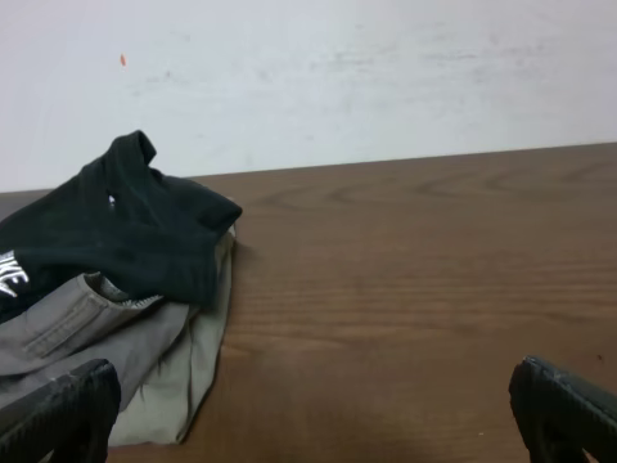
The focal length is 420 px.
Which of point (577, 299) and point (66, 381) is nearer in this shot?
point (66, 381)

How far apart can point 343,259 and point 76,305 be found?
10.00 inches

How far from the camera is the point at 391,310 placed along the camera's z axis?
354 mm

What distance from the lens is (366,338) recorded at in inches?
12.96

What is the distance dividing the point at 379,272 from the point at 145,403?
9.08 inches

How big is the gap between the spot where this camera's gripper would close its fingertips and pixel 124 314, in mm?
181

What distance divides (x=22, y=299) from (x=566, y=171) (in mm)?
609

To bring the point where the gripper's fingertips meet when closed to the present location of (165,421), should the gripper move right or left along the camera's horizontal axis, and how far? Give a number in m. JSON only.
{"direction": "left", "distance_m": 0.088}

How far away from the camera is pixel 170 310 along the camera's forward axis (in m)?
0.284

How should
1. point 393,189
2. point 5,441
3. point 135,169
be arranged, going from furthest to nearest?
point 393,189 > point 135,169 > point 5,441

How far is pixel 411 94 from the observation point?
1.880 ft

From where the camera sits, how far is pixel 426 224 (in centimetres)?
46.6

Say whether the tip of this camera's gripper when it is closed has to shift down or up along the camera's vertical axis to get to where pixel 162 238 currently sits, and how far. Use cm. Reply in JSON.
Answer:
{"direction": "up", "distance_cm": 2.9}

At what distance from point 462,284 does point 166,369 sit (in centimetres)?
25.6

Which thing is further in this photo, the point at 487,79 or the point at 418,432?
the point at 487,79

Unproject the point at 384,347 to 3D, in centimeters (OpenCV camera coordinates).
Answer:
(5.9, 9.0, 32.0)

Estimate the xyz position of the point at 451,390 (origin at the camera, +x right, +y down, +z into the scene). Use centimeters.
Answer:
(9.8, 10.9, 28.4)

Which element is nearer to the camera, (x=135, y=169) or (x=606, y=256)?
(x=135, y=169)

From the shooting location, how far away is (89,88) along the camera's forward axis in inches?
21.68

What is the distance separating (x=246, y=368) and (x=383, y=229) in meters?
0.224

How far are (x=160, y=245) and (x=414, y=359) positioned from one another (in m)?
0.202

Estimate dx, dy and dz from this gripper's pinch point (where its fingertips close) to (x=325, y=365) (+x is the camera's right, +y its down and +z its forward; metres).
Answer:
(0.012, 0.066, 0.215)

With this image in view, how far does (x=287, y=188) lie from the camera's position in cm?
56.7

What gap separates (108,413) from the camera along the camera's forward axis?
3.63 inches

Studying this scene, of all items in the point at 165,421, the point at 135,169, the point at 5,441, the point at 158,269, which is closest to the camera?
the point at 5,441

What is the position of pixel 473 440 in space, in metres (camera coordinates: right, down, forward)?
(0.102, 0.128, 0.253)

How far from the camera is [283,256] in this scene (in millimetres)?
432
